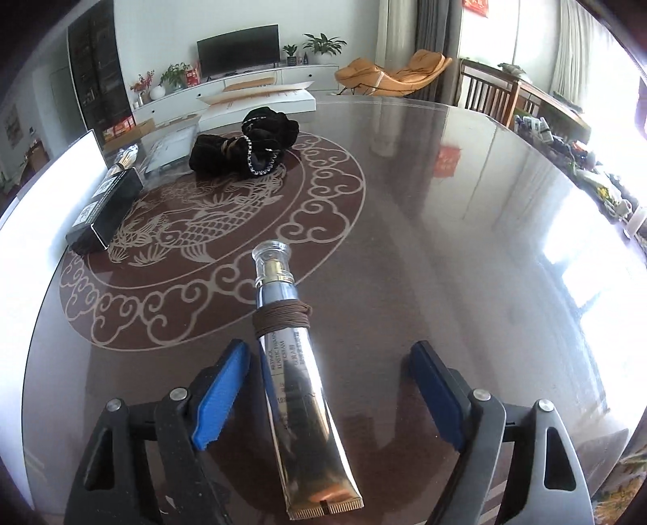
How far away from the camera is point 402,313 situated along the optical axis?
134 millimetres

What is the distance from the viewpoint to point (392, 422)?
0.325 feet

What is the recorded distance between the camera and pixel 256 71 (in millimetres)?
1824

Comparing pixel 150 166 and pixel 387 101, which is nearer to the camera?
pixel 150 166

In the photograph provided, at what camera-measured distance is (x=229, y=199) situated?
19.9 cm

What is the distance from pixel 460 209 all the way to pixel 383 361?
6.07 inches

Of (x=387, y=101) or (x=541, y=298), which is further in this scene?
(x=387, y=101)

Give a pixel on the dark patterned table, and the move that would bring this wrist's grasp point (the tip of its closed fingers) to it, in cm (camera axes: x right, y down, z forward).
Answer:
[444, 242], offset (8.4, -6.2, 3.8)

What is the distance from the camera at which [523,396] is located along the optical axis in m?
0.098

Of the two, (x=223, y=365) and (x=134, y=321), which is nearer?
(x=223, y=365)

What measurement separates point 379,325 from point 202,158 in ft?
0.756

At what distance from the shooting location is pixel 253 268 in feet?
0.501

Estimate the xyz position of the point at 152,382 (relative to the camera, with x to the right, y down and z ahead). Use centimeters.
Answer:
(-9.9, 5.9, 10.6)

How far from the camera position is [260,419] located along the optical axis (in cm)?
10.0

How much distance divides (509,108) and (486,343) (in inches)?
78.88

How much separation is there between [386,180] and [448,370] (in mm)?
182

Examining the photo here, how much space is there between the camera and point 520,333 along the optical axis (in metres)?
0.122

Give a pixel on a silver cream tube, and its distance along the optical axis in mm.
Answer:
(297, 387), 89 mm

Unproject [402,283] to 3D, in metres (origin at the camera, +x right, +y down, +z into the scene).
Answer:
(0.045, 0.004, 0.145)
